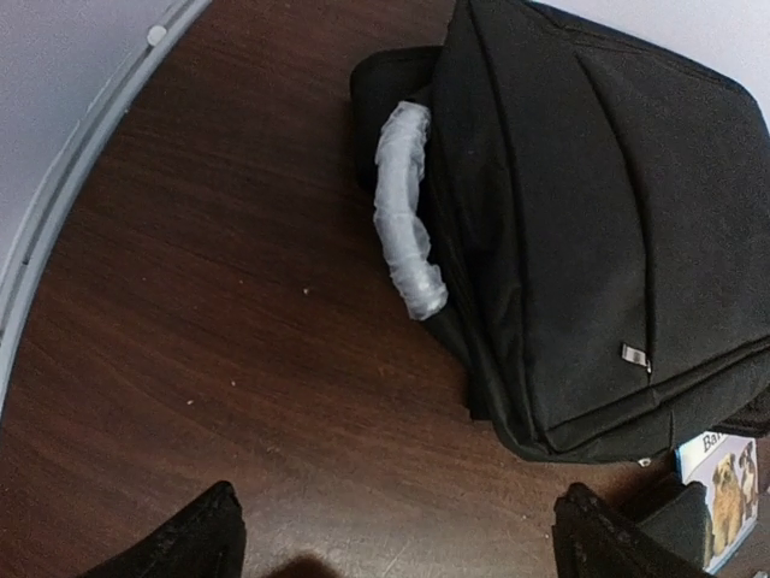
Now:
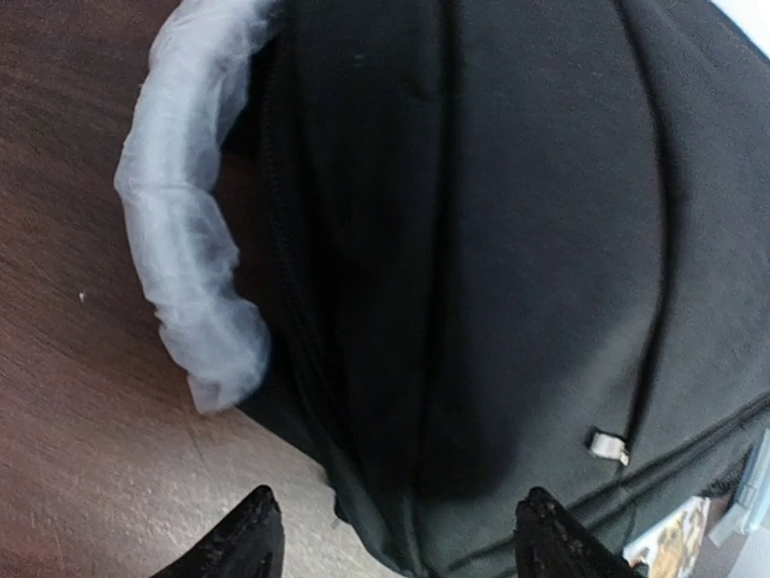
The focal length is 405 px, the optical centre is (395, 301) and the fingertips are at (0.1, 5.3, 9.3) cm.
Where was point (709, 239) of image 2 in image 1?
[671, 216]
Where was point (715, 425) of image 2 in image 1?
[721, 352]
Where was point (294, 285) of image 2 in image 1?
[451, 260]
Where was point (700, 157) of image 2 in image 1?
[654, 168]
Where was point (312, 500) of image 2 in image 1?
[455, 417]
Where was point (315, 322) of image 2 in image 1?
[464, 278]
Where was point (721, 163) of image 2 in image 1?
[671, 168]
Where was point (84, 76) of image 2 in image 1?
[284, 161]
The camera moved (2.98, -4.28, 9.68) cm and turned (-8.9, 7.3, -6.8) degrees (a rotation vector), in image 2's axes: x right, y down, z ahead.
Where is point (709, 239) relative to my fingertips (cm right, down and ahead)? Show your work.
In image 1: (671, 216)
Lens distortion: too large to triangulate
Depth by eye ~ 13.1 cm
Right of the camera ~ 12.9 cm
Down from the camera ~ -2.6 cm
Offset = (right, down, depth) - fingertips = (12.9, -2.6, 13.1) - (0.1, 5.3, 9.3) = (12.8, -7.9, 3.8) cm
Between the fingers? no
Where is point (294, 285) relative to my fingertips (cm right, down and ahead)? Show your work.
In image 1: (451, 260)
Lens distortion: small
Corrected for the turn = (451, 260) rotated by (8.9, -7.3, 6.8) degrees = (408, 200)
Parallax in x = 408 - 294 = 114 px
Pixels from centre = 408 - 395 = 13 px
Depth = (focal length * move right - pixels from centre * move ahead) / parallax = (405 * 2.98 - 13 * 9.68) / 114 = (1206.9 - 125.84) / 114 = 1081.06 / 114 = 9.5 cm
Right of the camera = (x - centre x) * depth / focal length = (294 - 395) * 9.5 / 405 = -2.4 cm
Down from the camera = (y - centre y) * depth / focal length = (285 - 301) * 9.5 / 405 = -0.4 cm
Offset = (right, down, depth) - fingertips = (-2.4, -0.4, 9.5) - (0.1, 5.3, 9.3) = (-2.5, -5.7, 0.2) cm
Between the fingers? no
